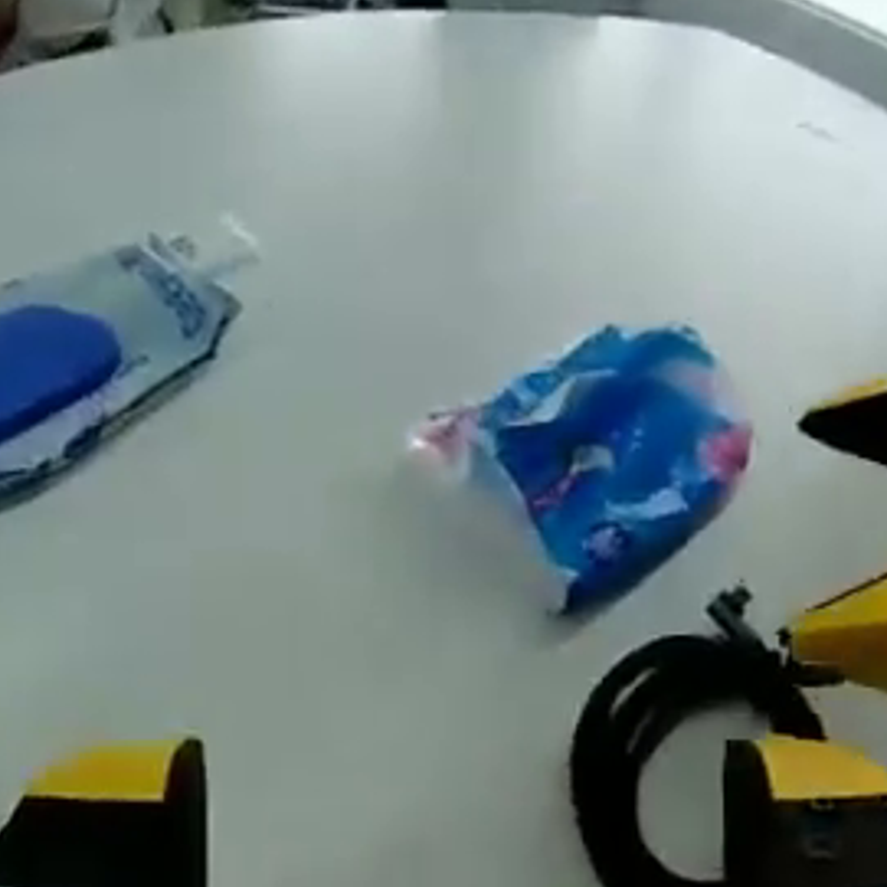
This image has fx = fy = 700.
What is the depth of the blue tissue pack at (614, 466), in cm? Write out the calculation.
Real size ~ 9.7 cm
Opposite edges: (535, 367), (680, 549)
Size in the image = sqrt((680 - 535)**2 + (549 - 367)**2) = 233 px
Depth = focal length * real size / size in the image = 700 * 9.7 / 233 = 29.1 cm
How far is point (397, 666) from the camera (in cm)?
22.3
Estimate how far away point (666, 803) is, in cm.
19.9
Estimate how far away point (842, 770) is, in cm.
8.9
